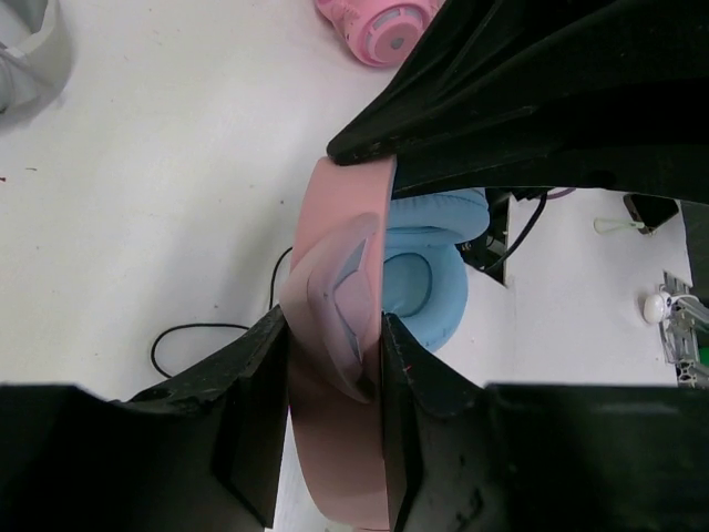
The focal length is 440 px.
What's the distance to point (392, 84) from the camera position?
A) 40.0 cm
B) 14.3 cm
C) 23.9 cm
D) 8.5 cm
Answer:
B
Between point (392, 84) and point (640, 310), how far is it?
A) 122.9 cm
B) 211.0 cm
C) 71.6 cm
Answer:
C
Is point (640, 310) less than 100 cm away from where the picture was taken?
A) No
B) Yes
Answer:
B
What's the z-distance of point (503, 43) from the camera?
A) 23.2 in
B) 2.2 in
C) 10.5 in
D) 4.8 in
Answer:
D
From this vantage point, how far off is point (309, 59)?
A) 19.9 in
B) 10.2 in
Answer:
A
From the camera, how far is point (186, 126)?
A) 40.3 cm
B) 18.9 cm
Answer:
A
